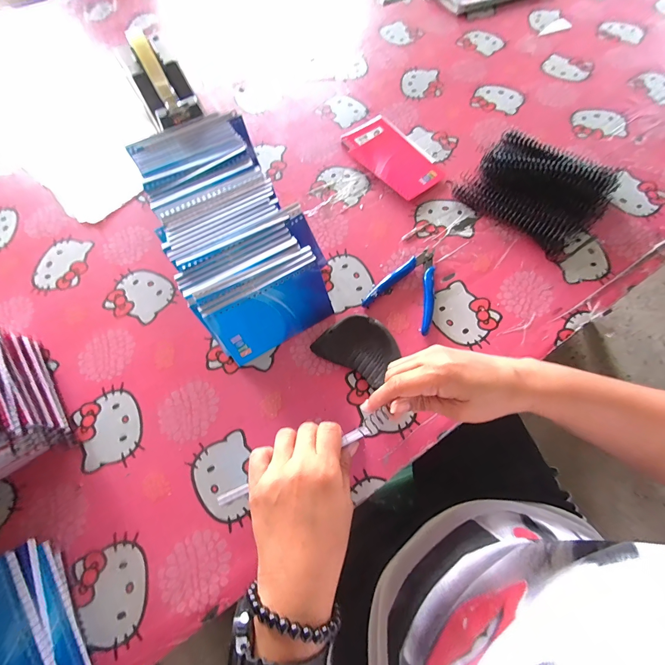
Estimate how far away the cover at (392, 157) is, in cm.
48.4
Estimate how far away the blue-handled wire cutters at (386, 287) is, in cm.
39.7
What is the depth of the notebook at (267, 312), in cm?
35.6
